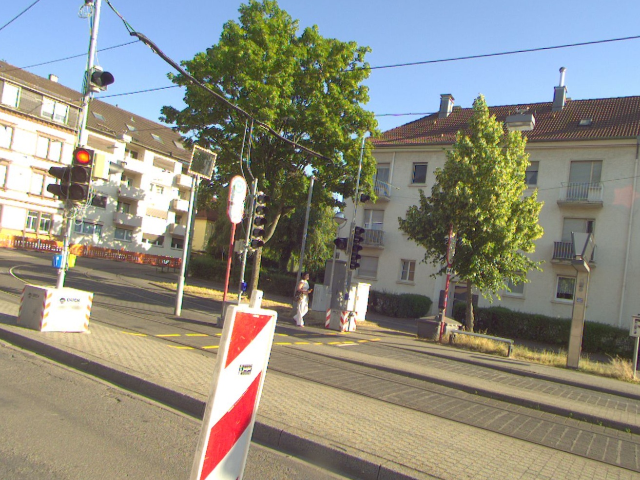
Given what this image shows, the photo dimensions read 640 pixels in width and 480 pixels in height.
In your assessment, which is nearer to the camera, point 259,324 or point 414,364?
point 414,364

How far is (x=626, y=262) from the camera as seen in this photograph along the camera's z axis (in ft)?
72.4

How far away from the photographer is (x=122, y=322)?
10871 millimetres

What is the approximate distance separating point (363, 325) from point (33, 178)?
40.6 metres

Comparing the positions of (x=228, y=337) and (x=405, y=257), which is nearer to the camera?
(x=228, y=337)

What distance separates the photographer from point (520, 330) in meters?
20.8

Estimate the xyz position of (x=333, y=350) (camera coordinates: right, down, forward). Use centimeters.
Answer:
(31, 238, 1068)

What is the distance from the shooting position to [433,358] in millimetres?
11949

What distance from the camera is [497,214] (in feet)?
44.3

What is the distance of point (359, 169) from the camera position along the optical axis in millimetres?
19523

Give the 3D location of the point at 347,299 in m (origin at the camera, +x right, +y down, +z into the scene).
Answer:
(0.91, 1.84, 15.39)

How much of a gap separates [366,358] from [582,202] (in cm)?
1838

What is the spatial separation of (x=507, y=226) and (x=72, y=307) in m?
12.1

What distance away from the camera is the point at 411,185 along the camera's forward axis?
29.4 meters

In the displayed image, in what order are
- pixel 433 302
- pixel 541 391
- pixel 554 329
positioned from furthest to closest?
1. pixel 433 302
2. pixel 554 329
3. pixel 541 391

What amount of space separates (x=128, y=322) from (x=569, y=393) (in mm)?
9518

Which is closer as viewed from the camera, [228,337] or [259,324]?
[228,337]

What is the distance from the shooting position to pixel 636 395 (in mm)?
9590

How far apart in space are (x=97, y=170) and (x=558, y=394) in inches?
365

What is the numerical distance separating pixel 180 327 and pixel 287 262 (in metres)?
29.6

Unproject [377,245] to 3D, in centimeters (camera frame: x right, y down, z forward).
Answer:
(356, 35, 2929)

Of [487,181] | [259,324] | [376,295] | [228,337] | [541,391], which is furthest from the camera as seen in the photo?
[376,295]

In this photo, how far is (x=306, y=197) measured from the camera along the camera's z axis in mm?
20363
